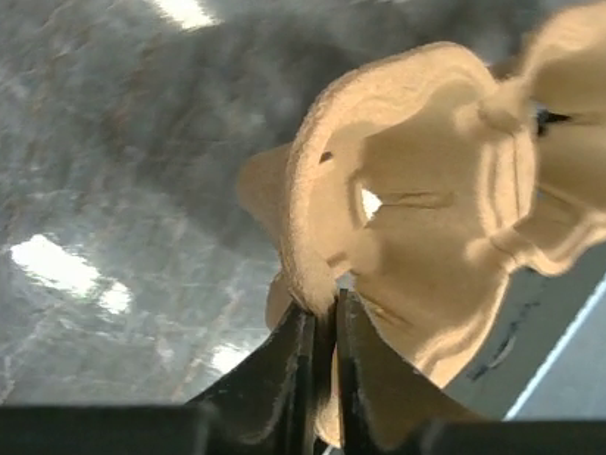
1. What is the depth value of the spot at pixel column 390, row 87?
About 5.9 inches
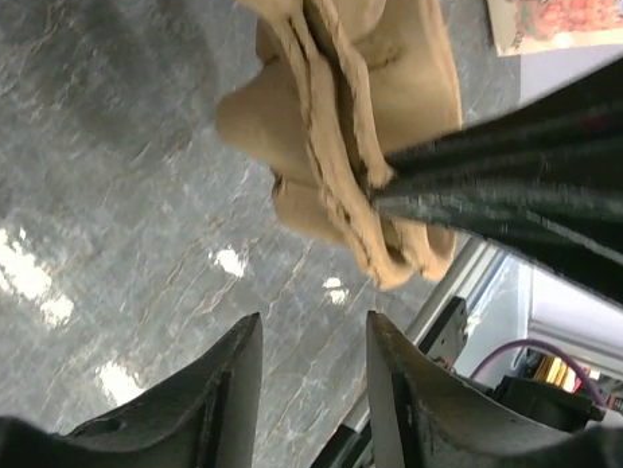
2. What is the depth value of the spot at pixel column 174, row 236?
About 8.8 inches
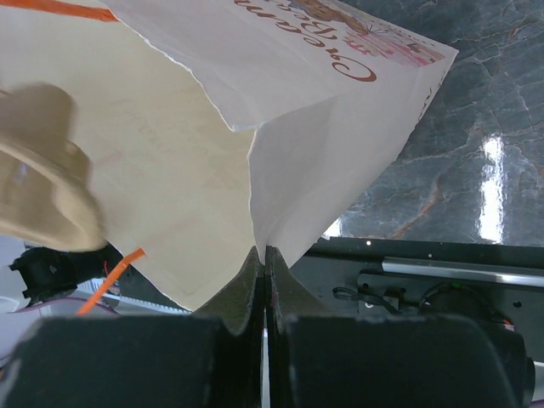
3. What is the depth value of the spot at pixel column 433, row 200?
About 13.1 inches
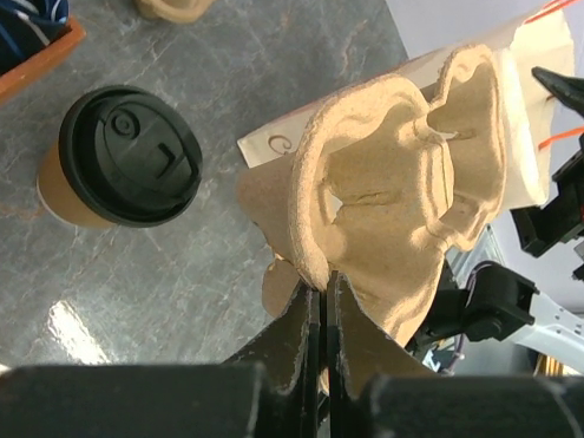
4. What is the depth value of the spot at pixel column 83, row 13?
About 15.2 inches
